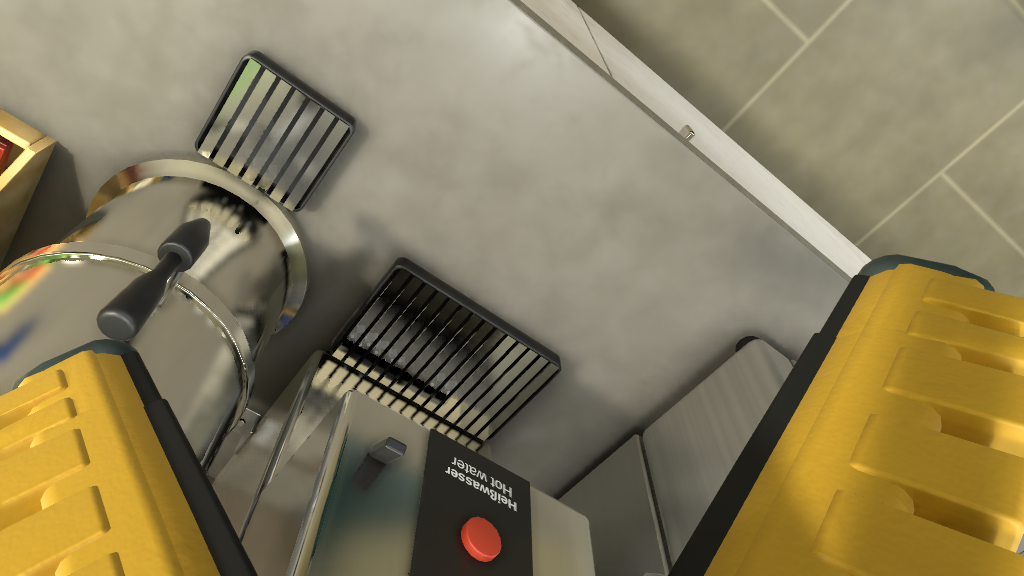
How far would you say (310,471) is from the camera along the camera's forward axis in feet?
1.393

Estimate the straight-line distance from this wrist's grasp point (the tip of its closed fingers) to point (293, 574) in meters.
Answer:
0.283

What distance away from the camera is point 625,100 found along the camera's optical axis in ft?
1.870

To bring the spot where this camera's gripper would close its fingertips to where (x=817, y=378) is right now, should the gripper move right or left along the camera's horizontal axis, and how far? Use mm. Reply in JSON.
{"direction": "right", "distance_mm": 40}

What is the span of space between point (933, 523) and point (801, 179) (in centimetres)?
160.8

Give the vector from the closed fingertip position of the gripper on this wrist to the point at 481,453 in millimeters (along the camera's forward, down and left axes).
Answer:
(612, 162, 30)

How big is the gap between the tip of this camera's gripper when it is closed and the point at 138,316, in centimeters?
31.0

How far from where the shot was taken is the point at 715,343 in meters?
0.701

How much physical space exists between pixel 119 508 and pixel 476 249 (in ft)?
1.867

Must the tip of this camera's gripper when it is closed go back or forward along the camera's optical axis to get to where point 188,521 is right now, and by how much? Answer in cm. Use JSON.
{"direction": "back", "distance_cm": 4.0}

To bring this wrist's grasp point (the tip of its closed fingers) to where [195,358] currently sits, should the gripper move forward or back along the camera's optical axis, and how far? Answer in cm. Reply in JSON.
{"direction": "forward", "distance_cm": 33.0}

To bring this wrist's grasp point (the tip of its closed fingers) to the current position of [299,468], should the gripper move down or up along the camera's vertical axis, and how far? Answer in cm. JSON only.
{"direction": "down", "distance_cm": 10.5}

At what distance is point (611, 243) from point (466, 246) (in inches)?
5.34

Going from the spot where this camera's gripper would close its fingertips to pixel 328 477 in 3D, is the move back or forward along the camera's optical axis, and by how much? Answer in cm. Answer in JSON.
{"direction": "forward", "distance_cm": 28.2}

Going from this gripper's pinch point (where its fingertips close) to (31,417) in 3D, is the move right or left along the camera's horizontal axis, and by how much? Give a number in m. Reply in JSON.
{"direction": "left", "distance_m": 0.063}

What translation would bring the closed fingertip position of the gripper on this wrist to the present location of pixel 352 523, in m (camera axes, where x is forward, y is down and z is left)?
(0.269, 0.118, 0.087)

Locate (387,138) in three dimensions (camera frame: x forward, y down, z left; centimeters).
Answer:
(58.7, -12.8, 10.7)

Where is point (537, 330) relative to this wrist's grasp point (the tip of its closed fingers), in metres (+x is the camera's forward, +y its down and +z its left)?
(0.574, 0.028, -0.029)

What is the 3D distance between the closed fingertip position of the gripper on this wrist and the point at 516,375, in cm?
58.1

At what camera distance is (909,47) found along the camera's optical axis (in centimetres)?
138.0
